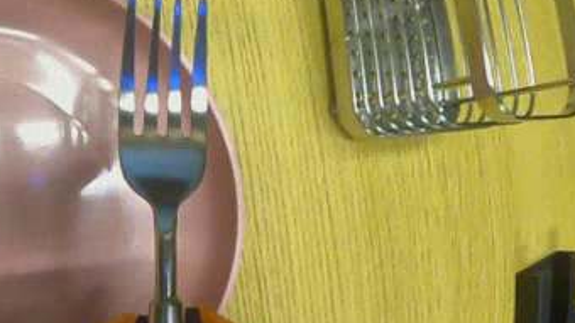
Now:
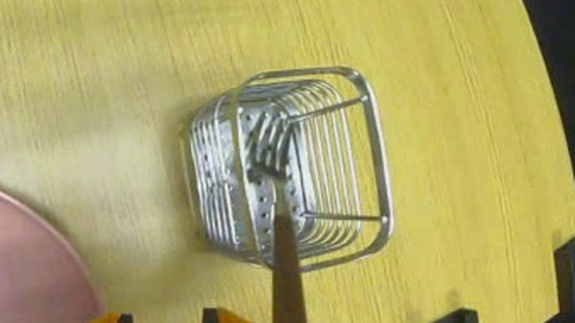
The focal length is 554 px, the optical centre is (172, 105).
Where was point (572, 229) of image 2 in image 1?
out of view
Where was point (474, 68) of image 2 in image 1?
hidden
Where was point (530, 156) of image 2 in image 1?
out of view
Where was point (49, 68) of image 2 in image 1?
out of view
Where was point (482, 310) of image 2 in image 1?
out of view
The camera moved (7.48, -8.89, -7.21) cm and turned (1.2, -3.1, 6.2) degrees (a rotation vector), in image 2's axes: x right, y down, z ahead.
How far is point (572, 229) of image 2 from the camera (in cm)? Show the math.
In image 1: out of view, so can't triangulate
Depth ≈ 41.7 cm
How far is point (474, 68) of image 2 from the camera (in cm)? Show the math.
In image 1: hidden, so can't triangulate
Depth ≈ 42.0 cm
